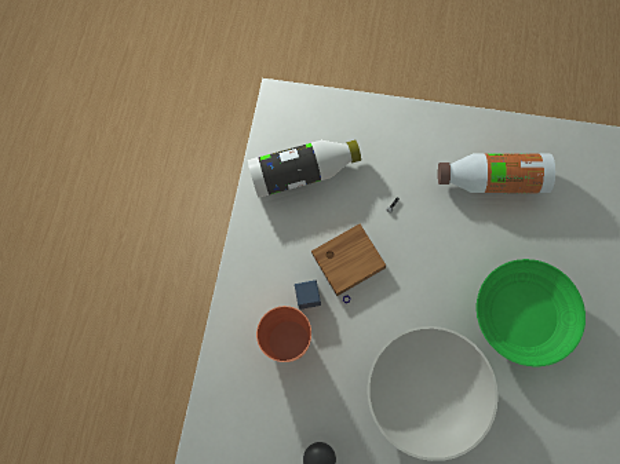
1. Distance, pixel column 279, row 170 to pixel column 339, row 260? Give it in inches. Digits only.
5.7
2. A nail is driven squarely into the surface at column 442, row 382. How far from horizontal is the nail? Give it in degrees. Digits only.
89
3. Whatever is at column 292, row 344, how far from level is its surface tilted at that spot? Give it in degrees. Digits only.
0
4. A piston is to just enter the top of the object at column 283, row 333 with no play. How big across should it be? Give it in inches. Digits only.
2.5
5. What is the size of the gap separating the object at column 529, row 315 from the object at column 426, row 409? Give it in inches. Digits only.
0.7
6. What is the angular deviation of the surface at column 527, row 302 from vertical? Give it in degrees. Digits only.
90
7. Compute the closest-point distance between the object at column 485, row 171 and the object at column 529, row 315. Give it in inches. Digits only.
3.7
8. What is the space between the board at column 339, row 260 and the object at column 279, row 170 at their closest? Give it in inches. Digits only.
3.0
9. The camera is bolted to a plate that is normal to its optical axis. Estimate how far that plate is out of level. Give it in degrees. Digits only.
17
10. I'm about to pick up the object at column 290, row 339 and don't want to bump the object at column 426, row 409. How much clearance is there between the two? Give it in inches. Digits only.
3.1
